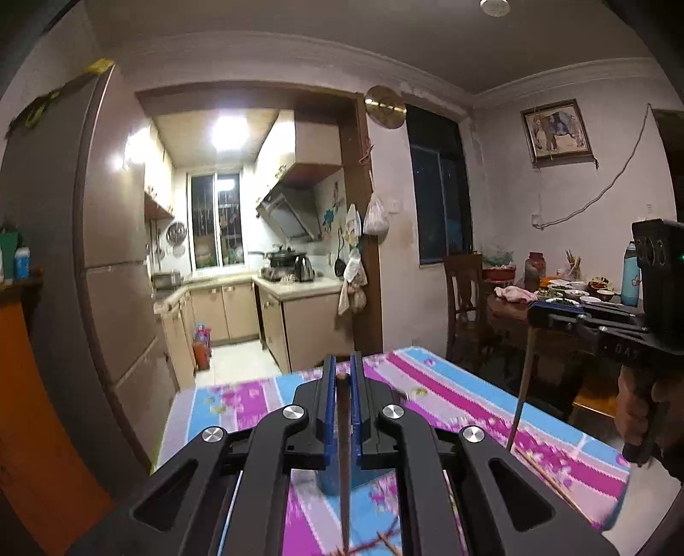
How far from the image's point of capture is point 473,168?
212.0cm

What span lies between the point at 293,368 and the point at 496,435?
5.292 ft

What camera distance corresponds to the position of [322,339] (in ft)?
6.225

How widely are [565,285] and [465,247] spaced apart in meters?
1.142

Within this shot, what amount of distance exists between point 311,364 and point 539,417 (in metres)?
1.650

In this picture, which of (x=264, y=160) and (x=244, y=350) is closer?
(x=264, y=160)

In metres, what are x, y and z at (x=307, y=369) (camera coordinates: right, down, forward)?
(-0.252, 0.577, 1.885)

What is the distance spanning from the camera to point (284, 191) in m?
2.244

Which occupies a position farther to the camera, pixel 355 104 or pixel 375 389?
pixel 355 104

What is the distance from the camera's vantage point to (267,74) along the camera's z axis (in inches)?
45.87

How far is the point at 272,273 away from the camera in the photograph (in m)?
2.352

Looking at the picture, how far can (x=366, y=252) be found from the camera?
1690 millimetres

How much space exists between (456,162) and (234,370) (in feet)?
9.532

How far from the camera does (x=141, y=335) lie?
831 millimetres

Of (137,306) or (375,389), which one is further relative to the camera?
(137,306)

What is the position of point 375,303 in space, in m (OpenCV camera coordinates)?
(0.227, 0.082, 1.731)

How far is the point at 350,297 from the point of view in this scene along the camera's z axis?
1.748 meters

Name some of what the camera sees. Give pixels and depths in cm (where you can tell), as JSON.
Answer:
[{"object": "table", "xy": [448, 385], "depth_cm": 59.7}, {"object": "stick", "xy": [343, 449]}]
